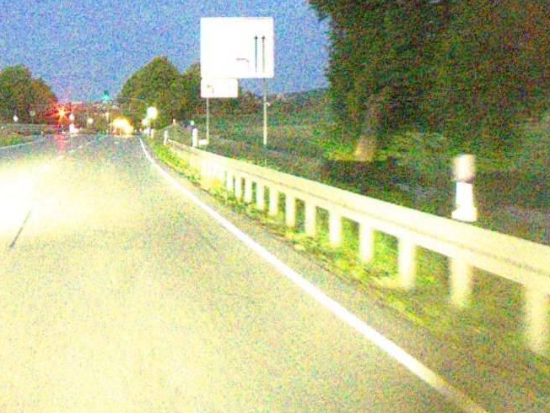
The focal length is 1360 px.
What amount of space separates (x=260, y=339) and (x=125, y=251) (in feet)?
20.4

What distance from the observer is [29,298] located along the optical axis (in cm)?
1140

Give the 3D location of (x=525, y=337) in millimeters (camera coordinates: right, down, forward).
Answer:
(1819, 902, 10372)

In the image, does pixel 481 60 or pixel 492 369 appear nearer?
pixel 492 369

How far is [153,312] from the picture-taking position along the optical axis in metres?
10.8

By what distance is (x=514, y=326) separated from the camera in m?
11.1

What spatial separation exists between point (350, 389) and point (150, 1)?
1604 inches

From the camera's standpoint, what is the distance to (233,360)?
8.72m

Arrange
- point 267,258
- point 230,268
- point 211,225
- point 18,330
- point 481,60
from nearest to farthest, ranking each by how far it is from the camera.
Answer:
point 18,330 → point 230,268 → point 267,258 → point 211,225 → point 481,60

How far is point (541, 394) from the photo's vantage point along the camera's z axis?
8.06 metres

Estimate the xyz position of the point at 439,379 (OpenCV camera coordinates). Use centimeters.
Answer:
(95, 97, 828)

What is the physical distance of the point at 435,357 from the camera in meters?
9.06

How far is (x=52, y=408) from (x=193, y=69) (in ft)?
135

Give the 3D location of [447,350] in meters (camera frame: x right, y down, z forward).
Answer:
(1.14, 0.91, 9.43)

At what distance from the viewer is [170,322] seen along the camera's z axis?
10.5 meters

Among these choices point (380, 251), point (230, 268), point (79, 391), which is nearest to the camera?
point (79, 391)

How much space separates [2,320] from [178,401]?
10.1 ft

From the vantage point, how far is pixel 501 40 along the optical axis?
21.5 m

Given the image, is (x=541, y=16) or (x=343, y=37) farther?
(x=343, y=37)

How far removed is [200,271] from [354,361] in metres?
4.98

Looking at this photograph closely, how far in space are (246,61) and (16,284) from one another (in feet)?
118

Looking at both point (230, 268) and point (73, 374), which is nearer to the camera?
point (73, 374)

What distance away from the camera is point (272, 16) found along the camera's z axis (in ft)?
165
